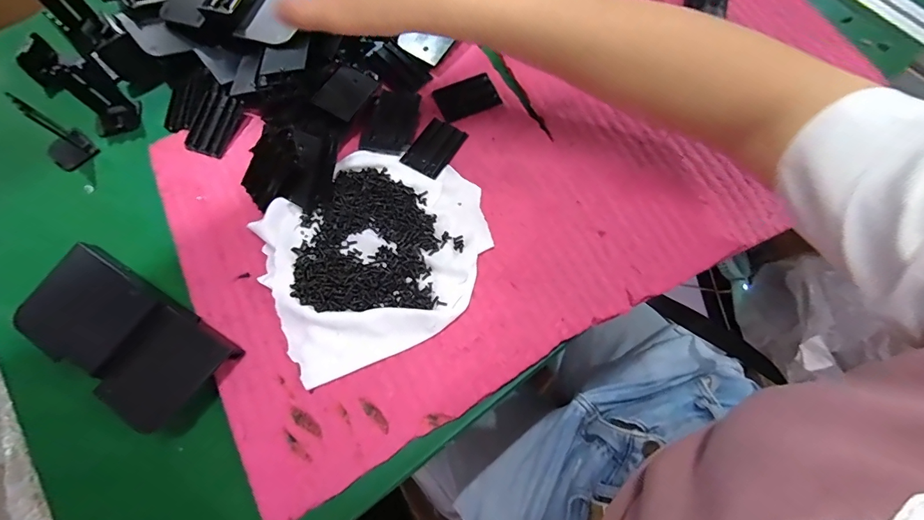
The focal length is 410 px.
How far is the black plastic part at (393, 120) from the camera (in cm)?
36.0
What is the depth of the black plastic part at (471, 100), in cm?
37.0
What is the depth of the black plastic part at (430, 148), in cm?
35.3
